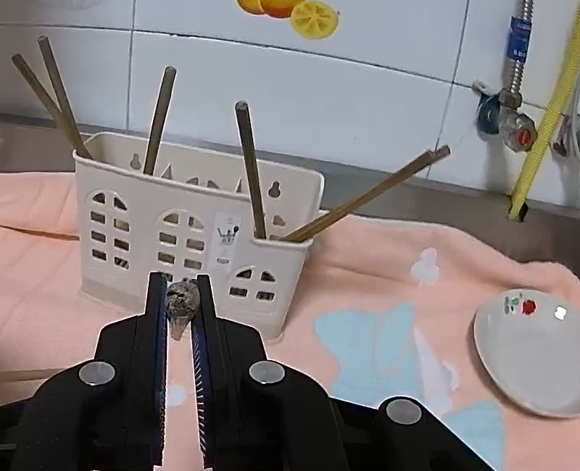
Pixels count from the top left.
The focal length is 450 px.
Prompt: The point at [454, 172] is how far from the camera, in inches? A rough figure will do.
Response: Looks like 19 in.

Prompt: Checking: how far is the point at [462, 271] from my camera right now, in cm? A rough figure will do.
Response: That's 49 cm.

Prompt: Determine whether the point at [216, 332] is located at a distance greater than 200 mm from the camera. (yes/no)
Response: No.

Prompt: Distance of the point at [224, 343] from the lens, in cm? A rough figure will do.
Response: The point at [224, 343] sits about 10 cm away.

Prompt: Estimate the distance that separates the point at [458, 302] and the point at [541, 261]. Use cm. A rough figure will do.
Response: About 14 cm apart.

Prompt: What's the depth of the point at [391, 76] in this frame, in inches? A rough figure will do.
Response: Depth: 17 in.

